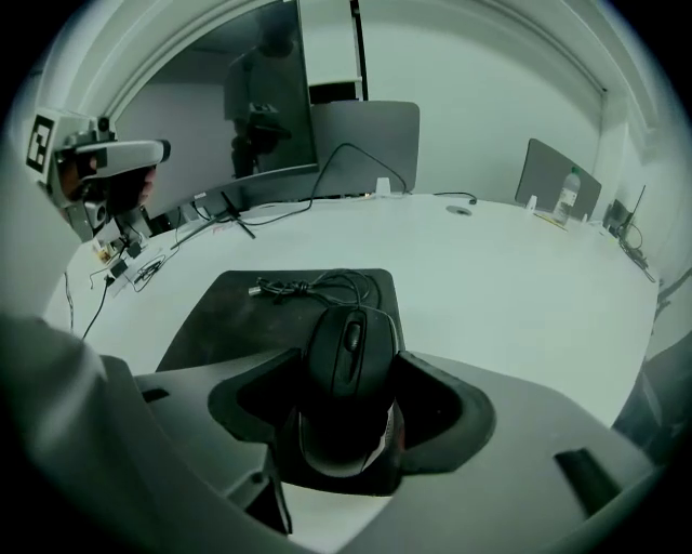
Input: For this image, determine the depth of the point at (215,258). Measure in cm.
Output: approx. 30.1 centimeters
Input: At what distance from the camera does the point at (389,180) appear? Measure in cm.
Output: approx. 40.3 centimeters
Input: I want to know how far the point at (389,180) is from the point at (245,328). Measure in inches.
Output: approx. 18.1 inches
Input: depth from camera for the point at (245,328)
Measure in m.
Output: approx. 0.166 meters
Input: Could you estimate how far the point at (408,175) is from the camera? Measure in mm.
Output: approx. 393 millimeters
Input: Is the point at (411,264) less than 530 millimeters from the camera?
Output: yes
